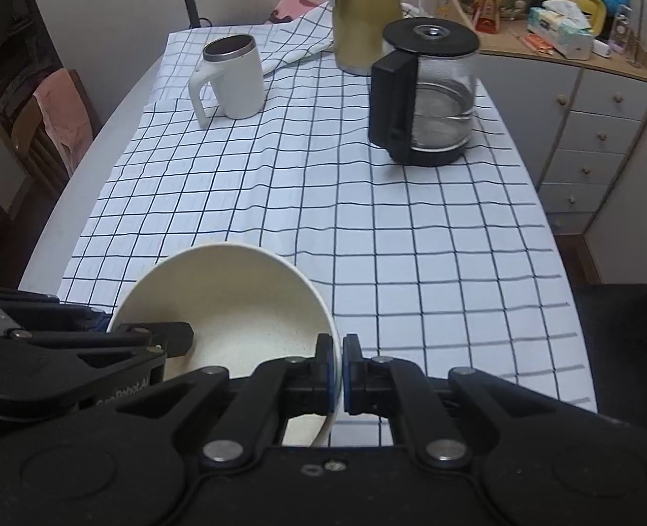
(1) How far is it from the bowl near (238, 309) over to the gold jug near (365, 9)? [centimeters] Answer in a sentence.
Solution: The bowl near (238, 309) and the gold jug near (365, 9) sit about 60.7 centimeters from each other.
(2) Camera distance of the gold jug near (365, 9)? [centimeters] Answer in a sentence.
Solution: The gold jug near (365, 9) sits 55.2 centimeters from the camera.
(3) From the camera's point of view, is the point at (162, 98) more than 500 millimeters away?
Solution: yes
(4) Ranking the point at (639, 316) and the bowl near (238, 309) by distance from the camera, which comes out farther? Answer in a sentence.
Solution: Of the point at (639, 316) and the bowl near (238, 309), the more distant from the viewpoint is the point at (639, 316).
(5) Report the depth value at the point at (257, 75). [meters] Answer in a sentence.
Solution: The depth of the point at (257, 75) is 0.564 meters.
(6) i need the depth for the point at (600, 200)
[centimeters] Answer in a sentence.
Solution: In this image, the depth of the point at (600, 200) is roughly 101.5 centimeters.
